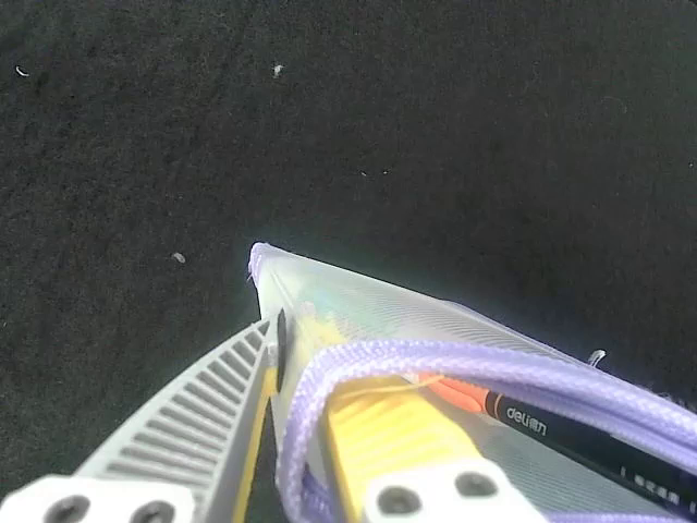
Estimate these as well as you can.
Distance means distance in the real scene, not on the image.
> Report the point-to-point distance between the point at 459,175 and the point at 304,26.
roughly 13.3 centimeters
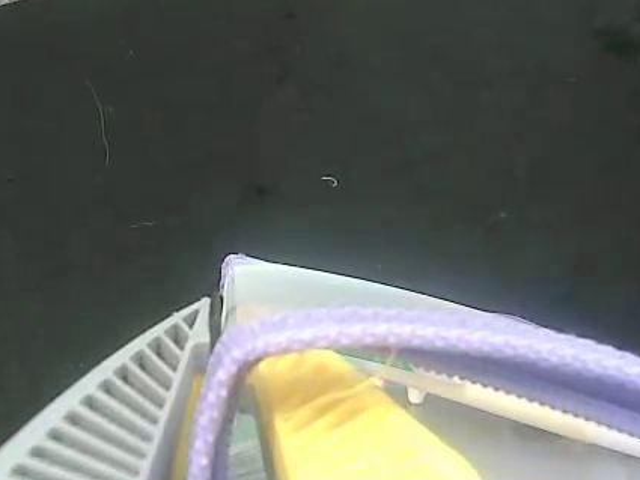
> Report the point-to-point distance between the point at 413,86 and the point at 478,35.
roughly 4.1 centimeters
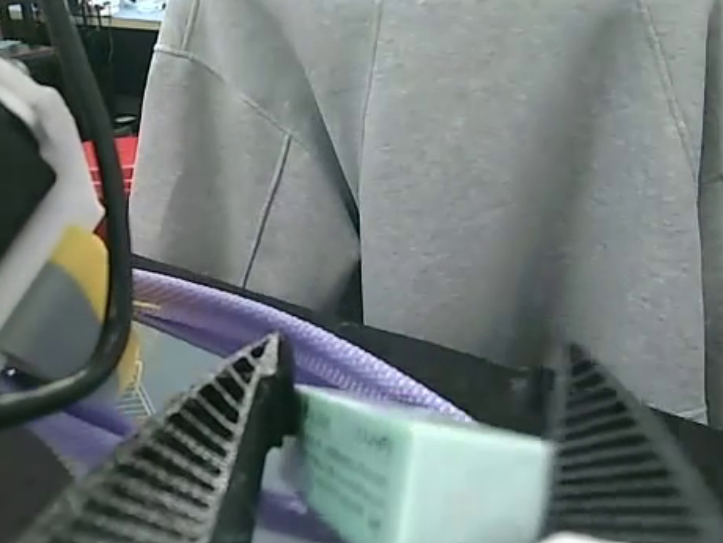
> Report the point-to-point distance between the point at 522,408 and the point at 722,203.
roughly 27.8 centimeters
